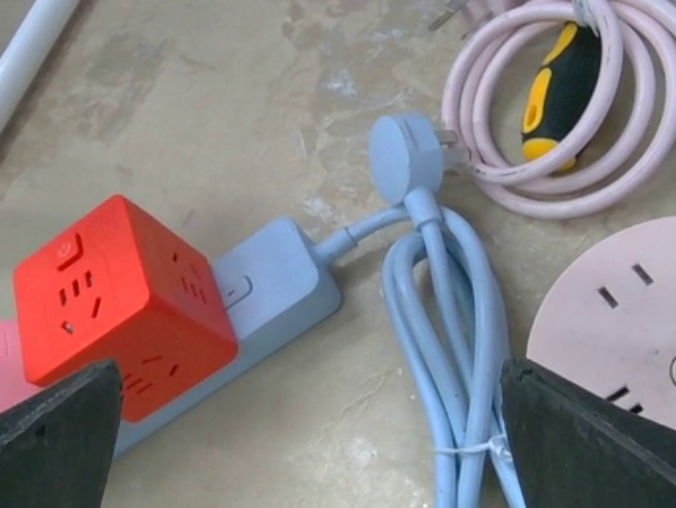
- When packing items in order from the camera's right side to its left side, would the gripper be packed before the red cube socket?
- Yes
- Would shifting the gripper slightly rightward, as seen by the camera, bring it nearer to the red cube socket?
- No
